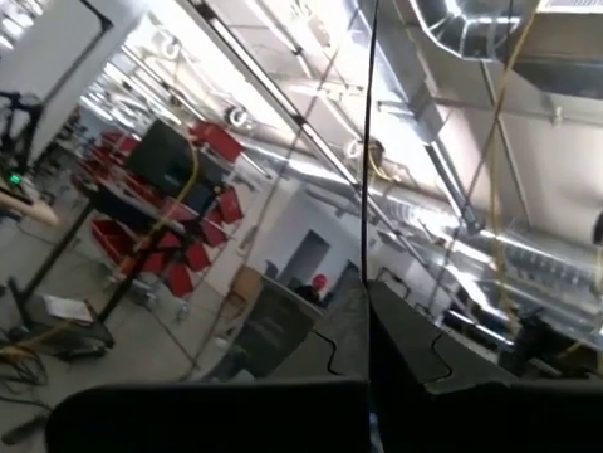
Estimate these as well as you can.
Question: Which one is more distant from the lens: pixel <176, 349> or pixel <132, 269>?
Answer: pixel <176, 349>

Question: By what amount is pixel <452, 122> deeper than pixel <555, 116>?
Answer: 83 cm

Question: Where along the depth axis is pixel <23, 282>, counting from the camera?
Answer: 269 cm

Question: Does pixel <62, 361> lie beyond 100 cm of the camera? Answer yes or no.
Answer: yes

Question: Depth to pixel <67, 376>, please.
Answer: 228 cm

Question: Length of the straight line joining pixel <555, 116> and pixel <176, 349>?
Answer: 343 cm

Question: Give the 3D distance separating pixel <62, 361> and pixel <452, 122>.
Answer: 335 cm

